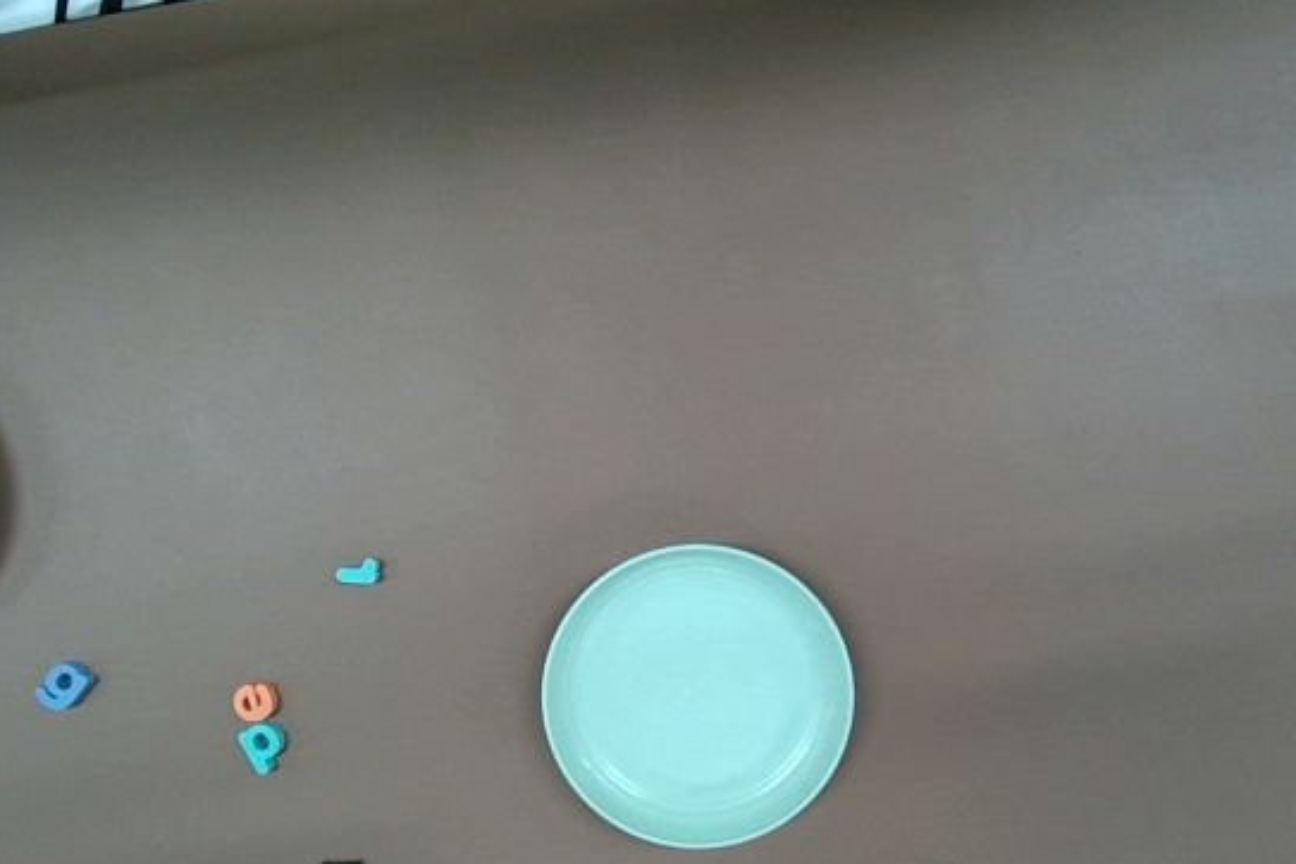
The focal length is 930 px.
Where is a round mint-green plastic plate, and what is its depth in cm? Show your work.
Pixel: (695, 690)
Edges: (542, 695), (853, 695)
Span in the image = 853 − 542 = 311 px
Actual span ≈ 19.9 cm
Depth = focal length × actual span ÷ span in the image = 930 × 19.9 ÷ 311 = 59.5 cm
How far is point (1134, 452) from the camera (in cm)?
59.9
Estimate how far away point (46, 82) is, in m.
0.570
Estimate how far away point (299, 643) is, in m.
0.606
